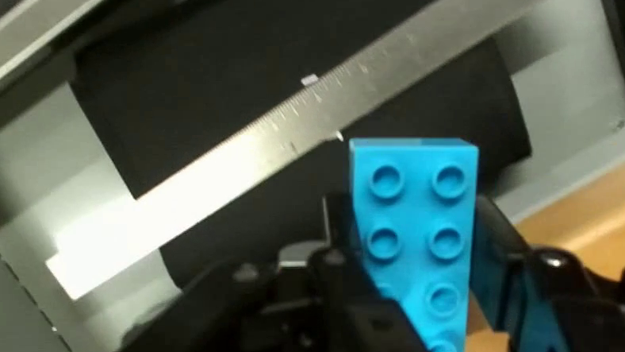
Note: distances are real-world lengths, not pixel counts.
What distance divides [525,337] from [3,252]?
38.0 cm

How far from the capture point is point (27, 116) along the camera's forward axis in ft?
1.244

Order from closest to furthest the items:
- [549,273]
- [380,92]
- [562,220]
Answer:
1. [549,273]
2. [562,220]
3. [380,92]

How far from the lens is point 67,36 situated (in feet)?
1.009

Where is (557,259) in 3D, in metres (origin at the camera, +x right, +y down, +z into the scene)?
(0.054, 0.018, 0.127)

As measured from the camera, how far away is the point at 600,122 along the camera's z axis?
0.381 metres

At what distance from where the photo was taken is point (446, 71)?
0.334 m

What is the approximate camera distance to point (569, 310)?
100 millimetres

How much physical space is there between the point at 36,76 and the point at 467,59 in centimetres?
26.7

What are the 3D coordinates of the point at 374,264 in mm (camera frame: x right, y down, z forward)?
(17, 25, 160)

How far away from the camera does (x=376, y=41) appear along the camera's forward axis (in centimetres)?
32.3

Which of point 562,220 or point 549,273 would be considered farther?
point 562,220

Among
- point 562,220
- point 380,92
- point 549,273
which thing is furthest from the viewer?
point 380,92

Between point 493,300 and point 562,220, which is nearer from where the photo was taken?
point 493,300

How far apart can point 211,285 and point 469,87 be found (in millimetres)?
259

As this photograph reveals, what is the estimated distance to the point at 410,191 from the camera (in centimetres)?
15.7

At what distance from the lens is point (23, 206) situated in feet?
1.283

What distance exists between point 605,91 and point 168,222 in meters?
0.286

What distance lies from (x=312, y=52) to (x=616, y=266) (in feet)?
0.648

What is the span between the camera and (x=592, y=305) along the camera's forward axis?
0.102m

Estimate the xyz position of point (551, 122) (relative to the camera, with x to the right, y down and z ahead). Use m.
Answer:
(0.157, -0.035, 0.385)

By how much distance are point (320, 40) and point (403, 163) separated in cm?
19.4

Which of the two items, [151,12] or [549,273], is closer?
[549,273]
